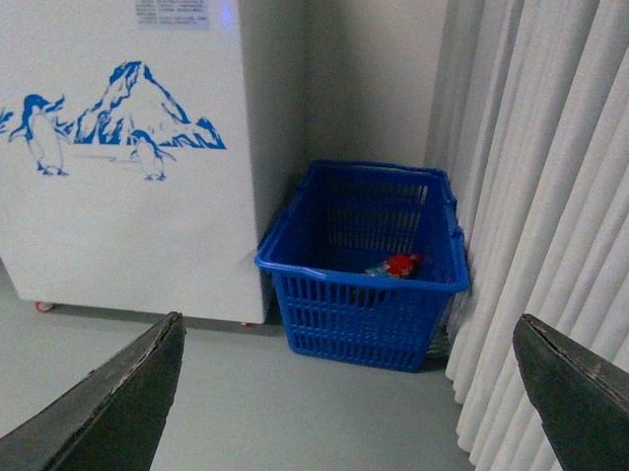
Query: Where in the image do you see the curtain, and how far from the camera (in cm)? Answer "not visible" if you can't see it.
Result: (x=556, y=192), 41.8 centimeters
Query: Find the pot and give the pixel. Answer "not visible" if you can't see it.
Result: not visible
